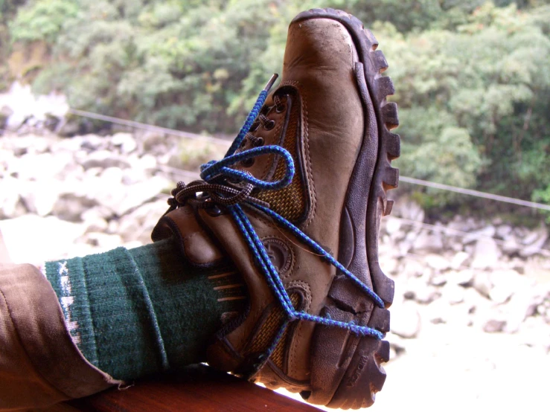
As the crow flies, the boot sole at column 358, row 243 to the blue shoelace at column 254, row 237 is 3.3in.
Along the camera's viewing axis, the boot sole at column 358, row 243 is 22.4in out.
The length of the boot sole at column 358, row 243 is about 11.2in.
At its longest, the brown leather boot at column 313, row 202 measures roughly 11.4in.
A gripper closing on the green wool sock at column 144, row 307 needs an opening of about 3.7in.
